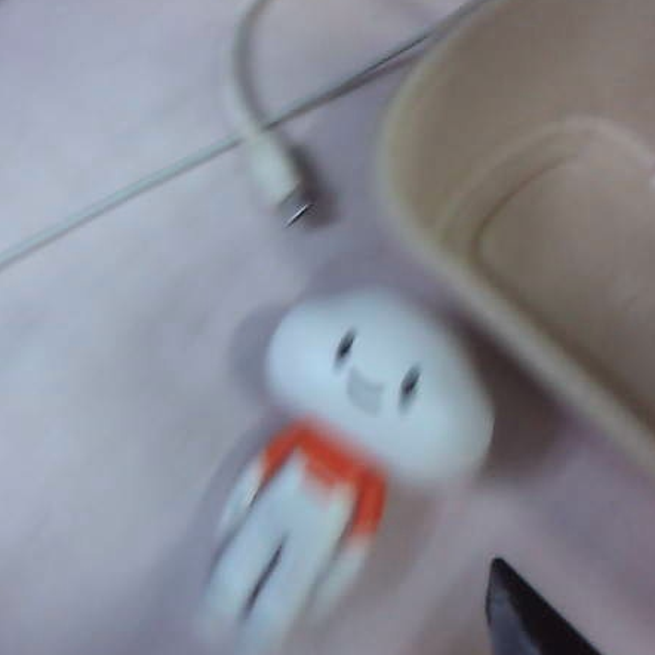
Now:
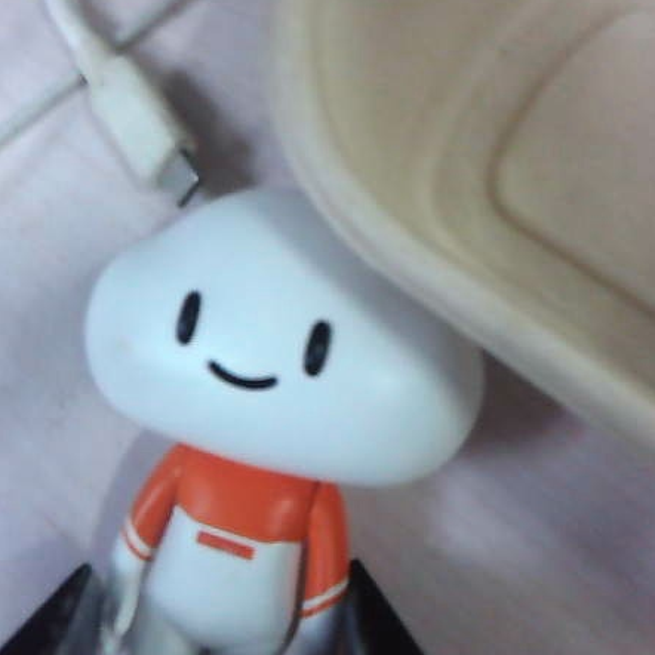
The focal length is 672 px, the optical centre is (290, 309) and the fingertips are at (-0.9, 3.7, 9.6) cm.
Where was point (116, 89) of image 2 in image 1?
[263, 151]
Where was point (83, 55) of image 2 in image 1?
[245, 129]
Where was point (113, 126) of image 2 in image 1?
[256, 174]
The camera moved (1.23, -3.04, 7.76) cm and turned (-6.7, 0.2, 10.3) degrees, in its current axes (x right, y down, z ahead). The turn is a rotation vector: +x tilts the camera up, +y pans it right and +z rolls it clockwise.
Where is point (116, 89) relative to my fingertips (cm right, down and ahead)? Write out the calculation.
Match in image 1: (263, 151)
Lens distortion: small
With the camera's turn undone = (263, 151) rotated by (6.7, -0.2, -10.3) degrees = (224, 74)
Parallax in x = 224 − 116 = 108 px
Pixels from centre = 224 − 290 = -66 px
Depth = (focal length × move right − pixels from centre × move ahead) / parallax = (672 × 1.23 − (-66) × 7.76) / 108 = (826.56 − (-512.16)) / 108 = 1338.72 / 108 = 12.4 cm
Right of the camera = (x − centre x) × depth / focal length = (116 − 290) × 12.4 / 672 = -3.2 cm
Down from the camera = (y − centre y) × depth / focal length = (89 − 309) × 12.4 / 672 = -4.1 cm
Offset = (right, down, depth) − fingertips = (-3.2, -4.1, 12.4) − (-0.9, 3.7, 9.6) = (-2.3, -7.8, 2.8) cm
Between the fingers? no
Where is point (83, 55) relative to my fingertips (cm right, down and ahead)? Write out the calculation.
Match in image 1: (245, 129)
Lens distortion: small
With the camera's turn undone = (245, 129) rotated by (6.7, -0.2, -10.3) degrees = (201, 54)
Parallax in x = 201 − 83 = 118 px
Pixels from centre = 201 − 290 = -89 px
Depth = (focal length × move right − pixels from centre × move ahead) / parallax = (672 × 1.23 − (-89) × 7.76) / 118 = (826.56 − (-690.64)) / 118 = 1517.2 / 118 = 12.9 cm
Right of the camera = (x − centre x) × depth / focal length = (83 − 290) × 12.9 / 672 = -4.0 cm
Down from the camera = (y − centre y) × depth / focal length = (55 − 309) × 12.9 / 672 = -4.9 cm
Offset = (right, down, depth) − fingertips = (-4.0, -4.9, 12.9) − (-0.9, 3.7, 9.6) = (-3.1, -8.6, 3.3) cm
Between the fingers? no
